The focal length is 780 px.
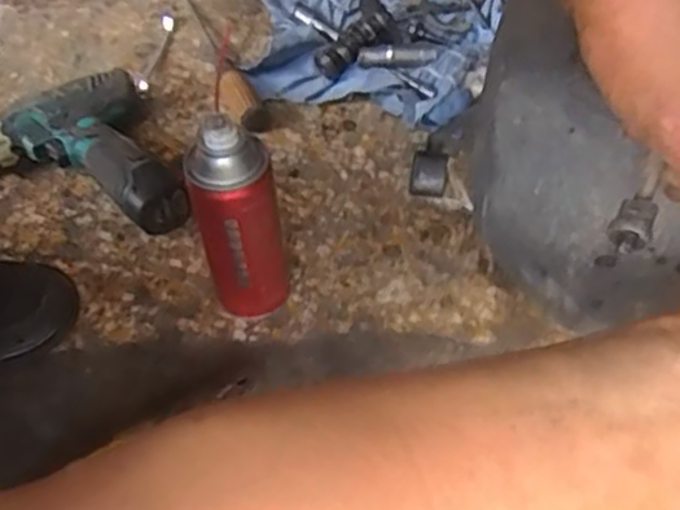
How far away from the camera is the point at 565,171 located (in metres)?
0.339

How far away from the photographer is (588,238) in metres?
0.335

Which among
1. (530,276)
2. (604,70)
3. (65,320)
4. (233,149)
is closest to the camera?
(604,70)

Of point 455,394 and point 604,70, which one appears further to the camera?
point 604,70

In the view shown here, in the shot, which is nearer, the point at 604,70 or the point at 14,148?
the point at 604,70

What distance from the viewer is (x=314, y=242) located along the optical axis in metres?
0.663

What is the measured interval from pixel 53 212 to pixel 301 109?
252 millimetres

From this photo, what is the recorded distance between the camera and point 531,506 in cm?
21.4

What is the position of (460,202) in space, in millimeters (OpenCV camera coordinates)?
(103, -45, 682)

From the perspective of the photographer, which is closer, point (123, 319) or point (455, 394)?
point (455, 394)

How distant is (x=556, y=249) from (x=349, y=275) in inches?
11.90

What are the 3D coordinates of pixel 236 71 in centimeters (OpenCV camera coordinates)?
(-10.3, -18.1, 78.0)

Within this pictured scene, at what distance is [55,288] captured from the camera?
601 mm

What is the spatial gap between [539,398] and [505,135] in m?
0.162

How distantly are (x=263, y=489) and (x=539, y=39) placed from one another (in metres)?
0.241

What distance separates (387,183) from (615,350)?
0.474 metres

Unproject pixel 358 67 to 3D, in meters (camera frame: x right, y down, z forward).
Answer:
(0.017, -0.182, 0.776)

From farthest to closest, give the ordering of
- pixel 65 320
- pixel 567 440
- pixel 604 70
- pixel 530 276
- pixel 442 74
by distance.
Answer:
pixel 442 74, pixel 65 320, pixel 530 276, pixel 604 70, pixel 567 440

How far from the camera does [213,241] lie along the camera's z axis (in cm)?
56.3

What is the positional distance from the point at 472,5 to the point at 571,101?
53.4 centimetres

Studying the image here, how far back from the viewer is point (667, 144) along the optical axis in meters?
0.248

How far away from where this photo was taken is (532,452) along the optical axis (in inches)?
8.68

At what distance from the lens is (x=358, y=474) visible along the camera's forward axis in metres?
0.215
